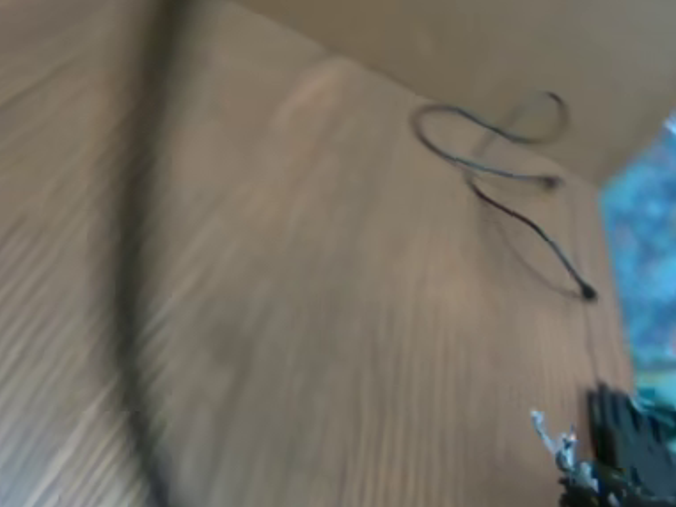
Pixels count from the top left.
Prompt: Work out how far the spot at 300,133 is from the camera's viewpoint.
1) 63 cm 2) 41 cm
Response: 1

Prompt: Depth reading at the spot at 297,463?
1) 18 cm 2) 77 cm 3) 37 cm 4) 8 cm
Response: 3

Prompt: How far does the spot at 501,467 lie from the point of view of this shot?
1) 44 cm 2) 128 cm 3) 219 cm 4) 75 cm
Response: 1

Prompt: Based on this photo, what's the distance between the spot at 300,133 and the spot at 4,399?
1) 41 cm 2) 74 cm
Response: 1

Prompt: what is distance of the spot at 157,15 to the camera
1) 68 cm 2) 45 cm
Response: 1

